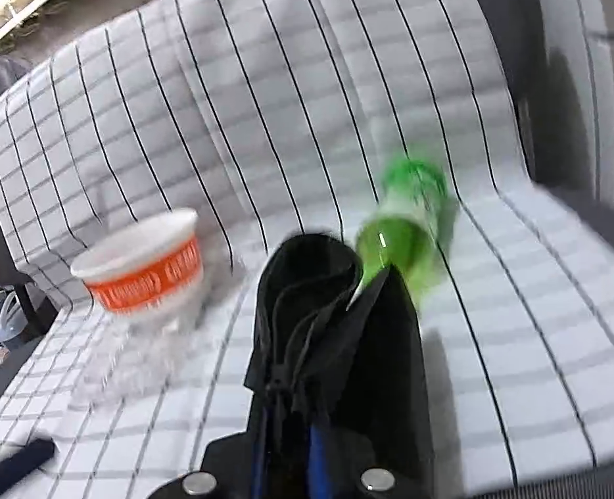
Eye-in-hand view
[request] Is the checkered seat cover at x=546, y=338 more than 10 centimetres from where the picture was taken? Reply YES or NO.
[reply] YES
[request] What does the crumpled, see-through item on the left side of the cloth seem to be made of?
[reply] Thin clear plastic
[request] Which would the camera see as farther away: the spot at x=336, y=338 or the spot at x=136, y=337?
[reply] the spot at x=136, y=337
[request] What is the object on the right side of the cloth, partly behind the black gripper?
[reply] It is a green, see-through bottle.
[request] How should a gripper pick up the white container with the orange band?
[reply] Hold it gently by its sides and keep it upright, so it isn't crushed and nothing inside spills.
